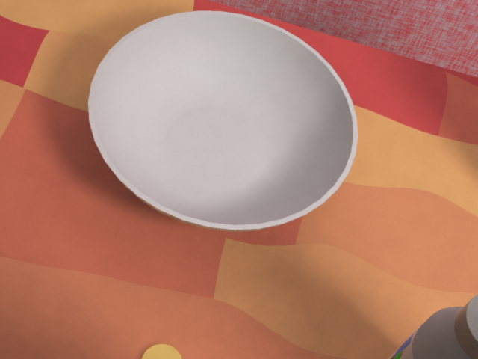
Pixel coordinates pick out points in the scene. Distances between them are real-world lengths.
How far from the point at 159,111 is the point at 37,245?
0.12m

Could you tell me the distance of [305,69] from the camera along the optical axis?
1.642ft

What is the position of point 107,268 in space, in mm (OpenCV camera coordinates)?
(-76, 51, 434)

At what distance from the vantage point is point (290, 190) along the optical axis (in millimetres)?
470

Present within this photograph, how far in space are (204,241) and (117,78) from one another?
116 mm

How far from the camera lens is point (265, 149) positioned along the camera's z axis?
19.48 inches

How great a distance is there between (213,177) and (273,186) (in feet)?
0.13

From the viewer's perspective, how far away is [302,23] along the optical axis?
0.75m

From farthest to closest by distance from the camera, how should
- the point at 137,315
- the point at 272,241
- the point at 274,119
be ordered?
the point at 274,119, the point at 272,241, the point at 137,315

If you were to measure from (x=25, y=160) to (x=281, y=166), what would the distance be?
161mm

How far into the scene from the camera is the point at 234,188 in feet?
1.56

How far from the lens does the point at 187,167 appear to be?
47.6 centimetres

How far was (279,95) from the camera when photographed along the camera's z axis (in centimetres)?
50.9

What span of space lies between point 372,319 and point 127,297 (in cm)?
14.5

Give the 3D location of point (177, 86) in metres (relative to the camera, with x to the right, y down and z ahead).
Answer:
(-0.041, -0.062, 0.504)

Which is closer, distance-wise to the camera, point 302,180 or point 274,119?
point 302,180

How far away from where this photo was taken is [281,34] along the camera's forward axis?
0.50 metres

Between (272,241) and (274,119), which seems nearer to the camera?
(272,241)

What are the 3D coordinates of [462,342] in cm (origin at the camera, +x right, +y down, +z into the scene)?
(9.9, 7.2, 33.2)

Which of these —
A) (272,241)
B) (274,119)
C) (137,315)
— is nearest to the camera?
(137,315)

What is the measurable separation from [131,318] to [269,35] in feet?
0.68

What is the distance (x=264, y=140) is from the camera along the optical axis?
499 millimetres

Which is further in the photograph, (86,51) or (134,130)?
(86,51)
